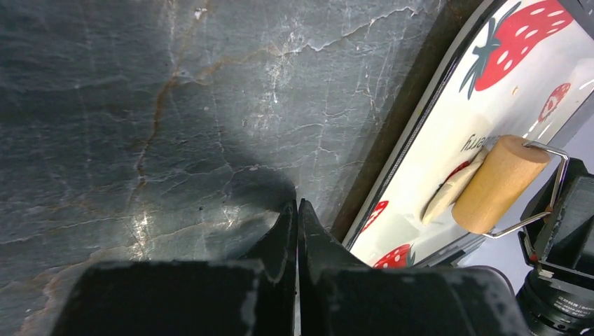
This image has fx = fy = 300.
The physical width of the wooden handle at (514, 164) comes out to 4.1 cm.
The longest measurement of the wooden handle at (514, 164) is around 9.5 cm.
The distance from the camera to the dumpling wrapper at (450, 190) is 27.3 cm.
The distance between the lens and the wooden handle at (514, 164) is 25.3 cm.
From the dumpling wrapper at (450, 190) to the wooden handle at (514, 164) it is 5.4 cm.
